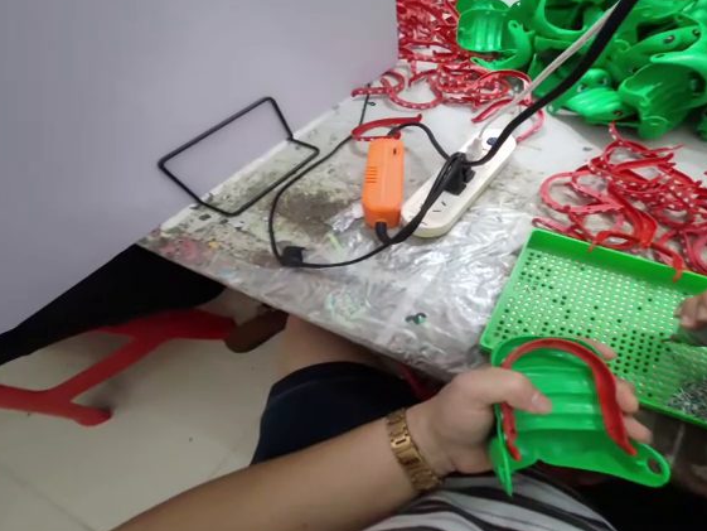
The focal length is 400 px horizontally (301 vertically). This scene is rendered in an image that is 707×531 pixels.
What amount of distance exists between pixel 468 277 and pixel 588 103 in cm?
33.5

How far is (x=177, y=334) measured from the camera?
1.15m

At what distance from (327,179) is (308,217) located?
0.07 m

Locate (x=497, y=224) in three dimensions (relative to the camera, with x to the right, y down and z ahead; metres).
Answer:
(0.150, -0.056, 0.391)

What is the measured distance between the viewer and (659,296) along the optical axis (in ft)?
1.06

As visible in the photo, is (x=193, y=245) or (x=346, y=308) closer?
(x=346, y=308)

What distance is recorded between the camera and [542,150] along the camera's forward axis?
0.43m

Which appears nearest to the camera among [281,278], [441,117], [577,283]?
[577,283]

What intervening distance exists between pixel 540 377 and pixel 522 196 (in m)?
0.25

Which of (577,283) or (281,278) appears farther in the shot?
(281,278)

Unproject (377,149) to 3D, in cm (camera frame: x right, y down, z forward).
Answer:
(2.5, -16.3, 40.3)

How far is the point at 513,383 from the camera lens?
8.68 inches

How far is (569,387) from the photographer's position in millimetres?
256

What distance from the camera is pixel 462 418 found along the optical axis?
238 mm

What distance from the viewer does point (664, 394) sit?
0.29 metres

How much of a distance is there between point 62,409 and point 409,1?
1254 millimetres

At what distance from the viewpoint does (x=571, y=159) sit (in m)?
0.42

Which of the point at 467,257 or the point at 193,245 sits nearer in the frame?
the point at 467,257

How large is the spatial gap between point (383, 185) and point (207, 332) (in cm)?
91.7

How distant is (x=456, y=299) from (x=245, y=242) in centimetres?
22.7

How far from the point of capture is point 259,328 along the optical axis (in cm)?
112.4

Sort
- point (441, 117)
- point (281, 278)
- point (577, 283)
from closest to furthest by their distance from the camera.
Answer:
point (577, 283) < point (281, 278) < point (441, 117)

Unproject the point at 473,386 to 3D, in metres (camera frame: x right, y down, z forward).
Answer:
(0.068, 0.089, 0.230)
